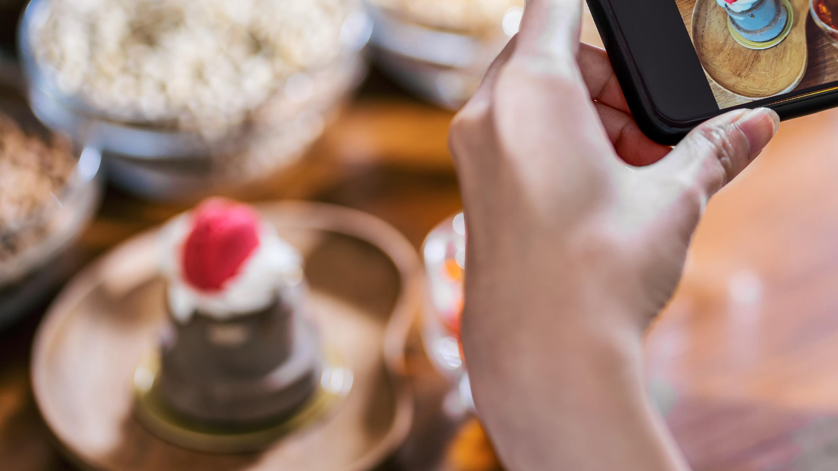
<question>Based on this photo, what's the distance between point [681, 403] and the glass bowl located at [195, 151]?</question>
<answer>10.2 inches</answer>
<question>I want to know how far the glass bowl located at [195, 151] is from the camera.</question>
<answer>25.3 inches</answer>
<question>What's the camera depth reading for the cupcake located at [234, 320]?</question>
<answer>21.6 inches</answer>
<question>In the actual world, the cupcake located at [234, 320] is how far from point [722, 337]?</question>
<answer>8.6 inches</answer>
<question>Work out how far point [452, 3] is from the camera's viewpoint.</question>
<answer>27.5 inches</answer>
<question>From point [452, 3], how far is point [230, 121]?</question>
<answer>5.2 inches</answer>
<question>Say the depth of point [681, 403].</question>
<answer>23.3 inches</answer>
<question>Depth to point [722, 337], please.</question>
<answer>24.2 inches</answer>
